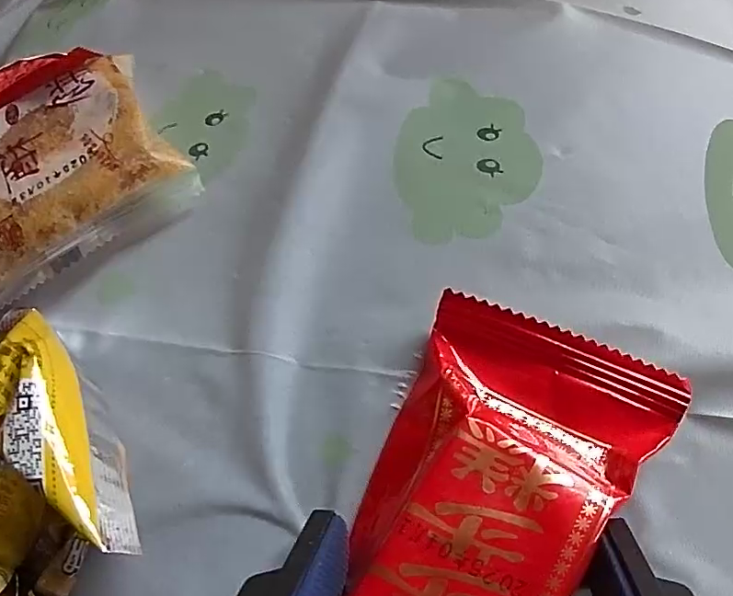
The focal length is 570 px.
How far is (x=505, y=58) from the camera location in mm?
187

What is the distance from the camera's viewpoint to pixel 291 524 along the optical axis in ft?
0.382

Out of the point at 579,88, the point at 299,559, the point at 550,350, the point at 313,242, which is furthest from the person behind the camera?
the point at 579,88

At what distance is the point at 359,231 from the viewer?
0.504ft

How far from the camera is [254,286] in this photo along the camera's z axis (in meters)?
0.148

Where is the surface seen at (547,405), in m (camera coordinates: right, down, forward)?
(0.039, 0.023, 0.117)

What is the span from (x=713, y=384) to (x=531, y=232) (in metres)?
0.064

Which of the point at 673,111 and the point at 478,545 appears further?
the point at 673,111

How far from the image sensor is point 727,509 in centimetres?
10.7

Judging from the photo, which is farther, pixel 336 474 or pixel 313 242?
pixel 313 242

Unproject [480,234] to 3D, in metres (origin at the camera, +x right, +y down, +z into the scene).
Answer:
(0.030, -0.018, 0.150)

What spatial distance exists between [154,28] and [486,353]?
0.654 feet

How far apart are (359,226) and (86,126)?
9.5 centimetres

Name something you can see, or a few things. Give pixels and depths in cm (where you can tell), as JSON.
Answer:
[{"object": "see-through floss cake pack", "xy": [68, 169]}, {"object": "red foil packet", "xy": [498, 548], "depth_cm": 9.7}]

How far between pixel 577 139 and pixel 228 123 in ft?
0.370

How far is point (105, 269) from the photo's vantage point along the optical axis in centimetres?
15.6

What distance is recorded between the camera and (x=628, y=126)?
6.63 inches

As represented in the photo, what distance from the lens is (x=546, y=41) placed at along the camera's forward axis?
0.629 ft
